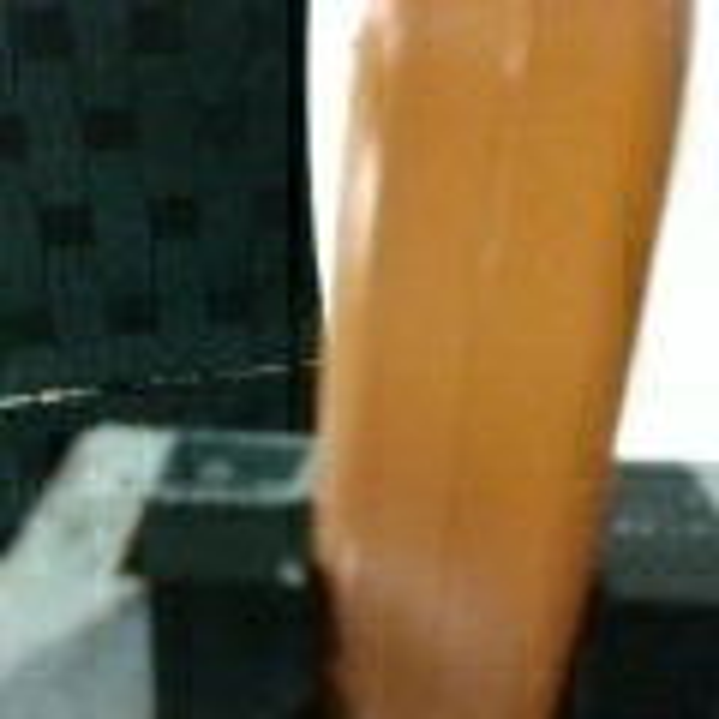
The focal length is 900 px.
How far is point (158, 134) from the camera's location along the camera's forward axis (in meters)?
0.627

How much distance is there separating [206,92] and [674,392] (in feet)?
1.771

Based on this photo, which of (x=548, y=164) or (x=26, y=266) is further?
(x=26, y=266)

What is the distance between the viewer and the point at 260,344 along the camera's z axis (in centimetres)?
71.2

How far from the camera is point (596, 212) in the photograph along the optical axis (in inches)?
1.73

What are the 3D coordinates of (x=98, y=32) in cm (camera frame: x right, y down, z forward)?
(-18.6, -22.7, 59.0)

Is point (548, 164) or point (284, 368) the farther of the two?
point (284, 368)

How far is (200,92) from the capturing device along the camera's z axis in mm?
621

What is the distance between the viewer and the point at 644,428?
0.160m

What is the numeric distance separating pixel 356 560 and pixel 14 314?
66.4 centimetres

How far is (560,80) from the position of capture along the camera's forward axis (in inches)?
1.65

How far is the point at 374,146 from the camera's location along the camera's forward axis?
4.4 centimetres

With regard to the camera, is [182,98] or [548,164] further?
[182,98]

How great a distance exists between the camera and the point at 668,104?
0.141ft

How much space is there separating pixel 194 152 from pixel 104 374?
183 mm

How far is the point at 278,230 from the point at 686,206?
557 millimetres

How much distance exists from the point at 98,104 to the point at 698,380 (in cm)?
55.4

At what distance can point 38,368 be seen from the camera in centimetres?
67.9

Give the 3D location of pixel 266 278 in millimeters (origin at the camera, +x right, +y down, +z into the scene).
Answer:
(-93, -83, 690)

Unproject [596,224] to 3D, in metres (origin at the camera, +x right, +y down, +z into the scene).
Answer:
(0.010, -0.008, 0.044)

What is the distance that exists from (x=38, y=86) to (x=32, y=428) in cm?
25.3
